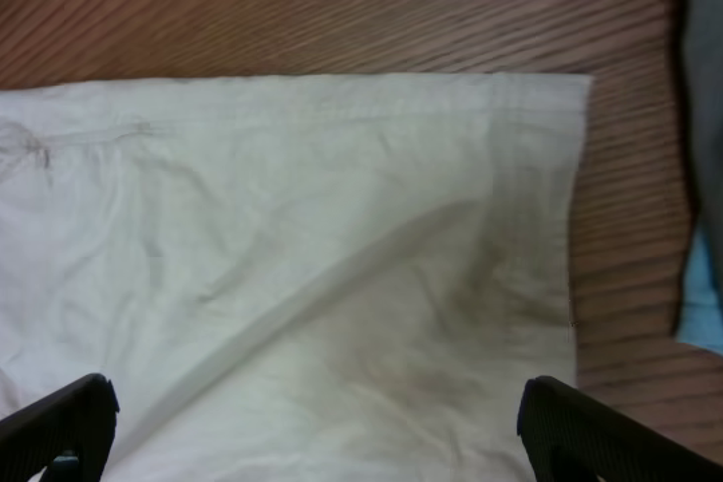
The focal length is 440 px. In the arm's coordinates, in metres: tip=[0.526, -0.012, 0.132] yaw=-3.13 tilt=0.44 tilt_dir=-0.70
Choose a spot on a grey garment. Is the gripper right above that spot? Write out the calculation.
Grey garment: at (720, 162)
Going straight down, the gripper lands at: (408, 271)
Error right in the image: about 0.118 m
Error up in the image: about 0.054 m
Image right, in the arm's axes = (cos(yaw), sin(yaw)) = (cos(-3.13), sin(-3.13)) = (-1.000, -0.012)
Image up, in the arm's axes = (-sin(yaw), cos(yaw)) = (0.012, -1.000)
Move = error right * image right + error up * image up = 0.118 * (-1.000, -0.012) + 0.054 * (0.012, -1.000) = (-0.117, -0.055) m
New position = tip + move = (0.526, -0.012) + (-0.117, -0.055) = (0.409, -0.067) m
Length of the move = sqrt((-0.117)^2 + (-0.055)^2) = 0.129 m
Lined up (within 0.02 m)? 0.129 >= 0.02, so no
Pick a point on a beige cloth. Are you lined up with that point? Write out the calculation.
Beige cloth: at (265, 245)
Going straight down, the gripper lands at: (408, 271)
Error right in the image: about -0.082 m
Error up in the image: about 0.008 m
Image right, in the arm's axes = (cos(yaw), sin(yaw)) = (cos(-3.13), sin(-3.13)) = (-1.000, -0.012)
Image up, in the arm's axes = (-sin(yaw), cos(yaw)) = (0.012, -1.000)
Move = error right * image right + error up * image up = -0.082 * (-1.000, -0.012) + 0.008 * (0.012, -1.000) = (0.082, -0.007) m
New position = tip + move = (0.526, -0.012) + (0.082, -0.007) = (0.608, -0.019) m
Length of the move = sqrt(0.082^2 + (-0.007)^2) = 0.082 m
Lined up (within 0.02 m)? 0.082 >= 0.02, so no
